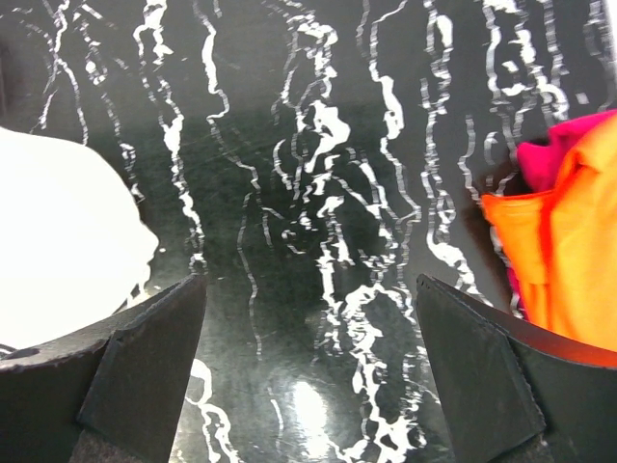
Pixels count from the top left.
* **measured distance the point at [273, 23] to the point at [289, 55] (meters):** 0.030
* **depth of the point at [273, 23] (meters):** 0.307
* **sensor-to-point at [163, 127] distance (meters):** 0.298
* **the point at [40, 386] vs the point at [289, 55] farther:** point at [289, 55]
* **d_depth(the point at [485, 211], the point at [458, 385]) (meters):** 0.188
